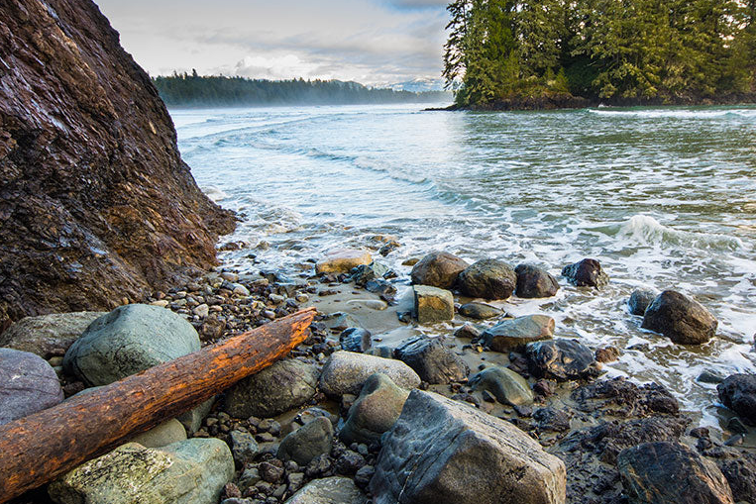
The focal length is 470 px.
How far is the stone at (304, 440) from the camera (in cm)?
284.0
